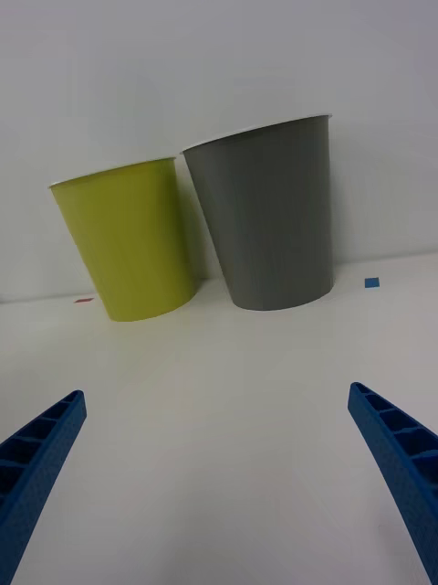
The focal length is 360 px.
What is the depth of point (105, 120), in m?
0.63
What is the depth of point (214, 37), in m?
0.53
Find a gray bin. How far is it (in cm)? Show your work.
Pixel: (266, 210)
Edge pixels: (255, 129), (293, 305)
Size in the image = sqrt((293 - 255)**2 + (305 - 129)**2) = 180 px
Real size ~ 22.6 cm
Depth = focal length * real size / size in the image = 360 * 22.6 / 180 = 45.2 cm
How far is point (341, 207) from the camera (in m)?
0.58
